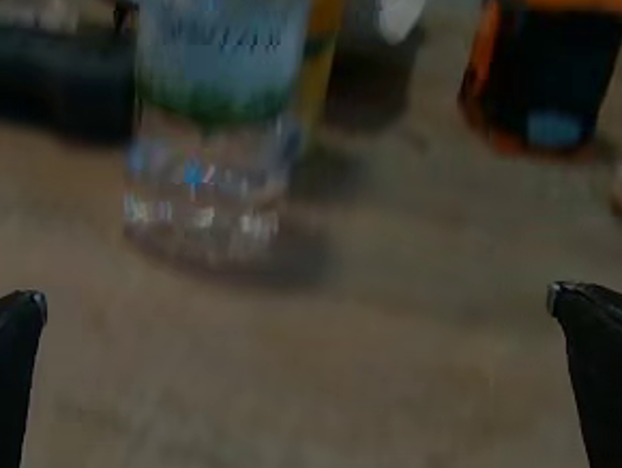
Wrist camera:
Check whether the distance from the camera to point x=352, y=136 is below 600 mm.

Yes.

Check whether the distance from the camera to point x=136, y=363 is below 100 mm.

No.

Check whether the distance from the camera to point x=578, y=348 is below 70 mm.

No.

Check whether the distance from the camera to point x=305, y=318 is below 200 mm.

No.

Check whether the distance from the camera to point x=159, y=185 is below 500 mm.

Yes.

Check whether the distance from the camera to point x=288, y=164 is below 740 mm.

Yes.

